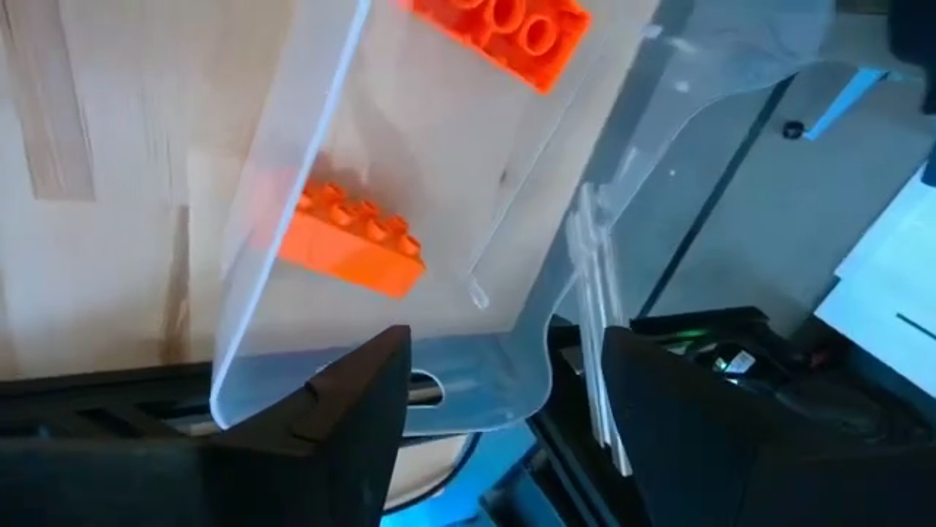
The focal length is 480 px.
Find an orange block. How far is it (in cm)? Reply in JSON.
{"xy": [348, 243], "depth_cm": 17.4}
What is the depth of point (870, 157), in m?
2.003
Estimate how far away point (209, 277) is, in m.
0.200
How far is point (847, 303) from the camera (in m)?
2.437
